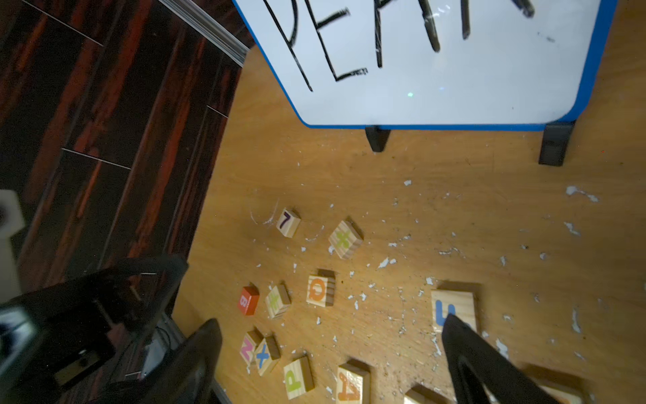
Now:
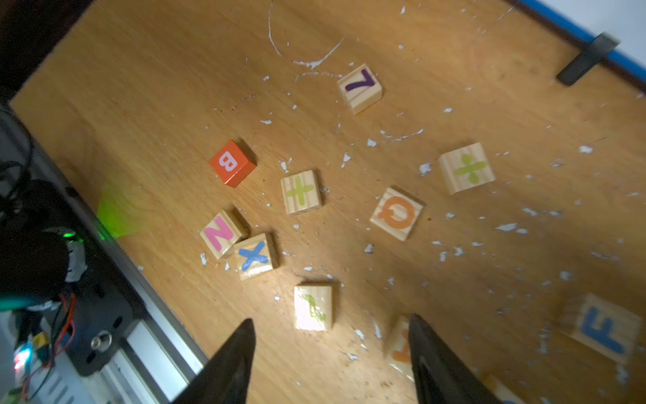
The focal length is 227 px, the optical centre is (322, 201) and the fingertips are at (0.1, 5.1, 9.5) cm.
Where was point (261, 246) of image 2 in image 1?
[264, 347]
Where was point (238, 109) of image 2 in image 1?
[246, 265]
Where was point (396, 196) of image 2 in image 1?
[314, 279]
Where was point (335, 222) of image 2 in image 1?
[299, 310]
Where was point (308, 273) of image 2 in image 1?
[294, 355]
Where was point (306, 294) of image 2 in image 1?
[288, 371]
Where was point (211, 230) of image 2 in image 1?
[243, 348]
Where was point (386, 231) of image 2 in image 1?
[316, 304]
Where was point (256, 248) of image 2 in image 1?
[262, 350]
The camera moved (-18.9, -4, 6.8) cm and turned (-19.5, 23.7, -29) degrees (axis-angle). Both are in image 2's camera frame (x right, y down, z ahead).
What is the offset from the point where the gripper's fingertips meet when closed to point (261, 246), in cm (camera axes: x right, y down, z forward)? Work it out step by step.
Same point in image 1: (264, 347)
Lens distortion: small
Corrected for the turn = (264, 347) rotated by (19.5, -23.7, 29) degrees = (106, 206)
Shift in x = 106 - 261 = -155 px
Pixels from centre = 106 - 322 = -216 px
Depth = (focal length * move right - pixels from centre * move ahead) / shift = (227 * (-18.9) - (-216) * 6.8) / (-155) = (-4290.3 - (-1468.8)) / (-155) = -2821.5 / (-155) = 18.2 cm
Right of the camera: about -4.9 cm
Down from the camera: about 3.4 cm
From the fingertips = (right, down, depth) - fingertips = (-4.9, 3.4, 18.2) - (0.1, 5.1, 9.5) = (-5.0, -1.7, 8.7) cm
Between the fingers? no
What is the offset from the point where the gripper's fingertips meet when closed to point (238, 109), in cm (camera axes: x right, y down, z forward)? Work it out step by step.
Same point in image 1: (246, 265)
Lens distortion: small
Corrected for the turn = (246, 265) rotated by (19.5, -23.7, 29) degrees = (112, 109)
Shift in x = 112 - 238 = -126 px
Pixels from centre = 112 - 322 = -210 px
Depth = (focal length * move right - pixels from centre * move ahead) / shift = (227 * (-18.9) - (-210) * 6.8) / (-126) = (-4290.3 - (-1428)) / (-126) = -2862.3 / (-126) = 22.7 cm
Right of the camera: about -8.4 cm
Down from the camera: about -8.6 cm
From the fingertips = (right, down, depth) - fingertips = (-8.4, -8.6, 22.7) - (0.1, 5.1, 9.5) = (-8.5, -13.7, 13.2) cm
Between the fingers? no
